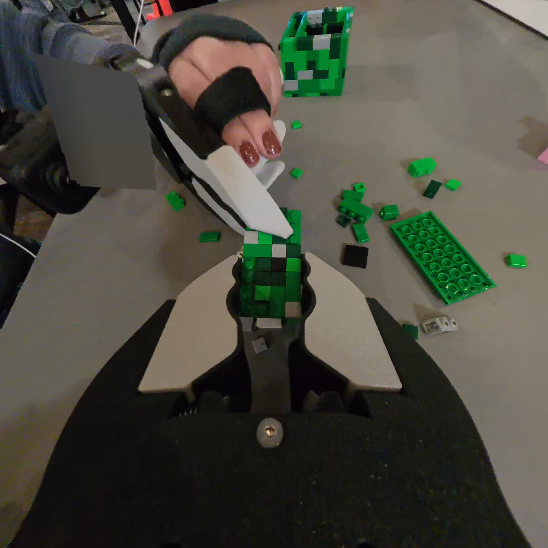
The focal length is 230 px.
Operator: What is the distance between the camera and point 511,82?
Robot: 224 millimetres
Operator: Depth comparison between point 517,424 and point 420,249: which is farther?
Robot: Point 420,249
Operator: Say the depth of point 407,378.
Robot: 64 millimetres
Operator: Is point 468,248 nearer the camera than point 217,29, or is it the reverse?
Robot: Point 217,29
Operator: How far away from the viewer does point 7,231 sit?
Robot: 283 millimetres
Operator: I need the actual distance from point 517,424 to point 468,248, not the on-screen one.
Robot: 104 millimetres
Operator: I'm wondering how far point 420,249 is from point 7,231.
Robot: 449 millimetres
